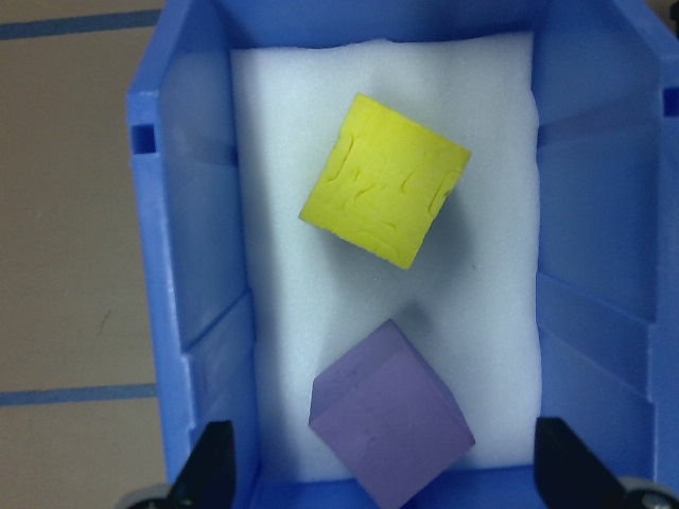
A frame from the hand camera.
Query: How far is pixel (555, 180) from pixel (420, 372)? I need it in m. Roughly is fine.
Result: I'd say 0.13 m.
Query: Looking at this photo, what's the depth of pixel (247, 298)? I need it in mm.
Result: Close to 281 mm.
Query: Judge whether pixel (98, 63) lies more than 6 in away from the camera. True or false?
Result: True.
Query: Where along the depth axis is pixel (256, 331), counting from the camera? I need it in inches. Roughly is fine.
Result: Roughly 12 in.
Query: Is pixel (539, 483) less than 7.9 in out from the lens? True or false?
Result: True.
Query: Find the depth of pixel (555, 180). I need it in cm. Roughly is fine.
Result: Estimated at 26 cm.
